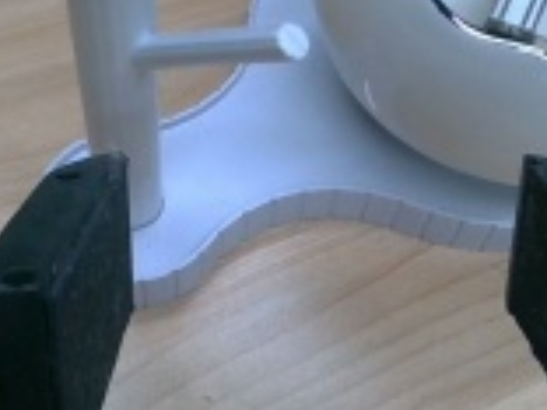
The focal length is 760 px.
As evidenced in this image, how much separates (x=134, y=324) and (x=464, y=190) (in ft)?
0.369

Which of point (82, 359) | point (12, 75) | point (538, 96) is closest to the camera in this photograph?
point (82, 359)

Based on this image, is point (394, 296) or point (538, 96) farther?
point (394, 296)

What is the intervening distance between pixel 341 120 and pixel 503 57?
8.6 cm

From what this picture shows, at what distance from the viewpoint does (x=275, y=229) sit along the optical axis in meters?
0.250

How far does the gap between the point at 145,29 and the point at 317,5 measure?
0.240 feet

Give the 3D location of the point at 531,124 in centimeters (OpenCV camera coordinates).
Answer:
(6.5, -2.0, 19.2)

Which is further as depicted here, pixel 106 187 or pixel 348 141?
pixel 348 141

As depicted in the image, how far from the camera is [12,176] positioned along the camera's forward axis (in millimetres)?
250

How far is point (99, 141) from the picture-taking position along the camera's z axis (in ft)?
0.650

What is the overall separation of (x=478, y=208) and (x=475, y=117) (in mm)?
56

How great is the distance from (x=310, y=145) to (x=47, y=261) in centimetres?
18.3

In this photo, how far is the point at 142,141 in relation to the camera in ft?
0.651

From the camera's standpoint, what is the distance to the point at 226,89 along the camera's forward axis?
10.32 inches

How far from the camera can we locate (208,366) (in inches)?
8.73

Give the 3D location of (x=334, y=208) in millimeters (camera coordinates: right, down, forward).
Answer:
(20, 1, 250)

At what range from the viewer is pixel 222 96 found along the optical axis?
26.1cm

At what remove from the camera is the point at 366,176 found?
0.248 meters

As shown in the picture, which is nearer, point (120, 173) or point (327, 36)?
point (120, 173)

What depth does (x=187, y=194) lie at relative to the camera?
0.237 metres

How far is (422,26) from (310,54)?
9.3 cm

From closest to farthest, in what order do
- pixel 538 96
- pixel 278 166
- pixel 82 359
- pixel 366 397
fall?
pixel 82 359
pixel 538 96
pixel 366 397
pixel 278 166

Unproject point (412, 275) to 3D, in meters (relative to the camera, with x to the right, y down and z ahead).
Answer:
(0.044, 0.022, 0.246)
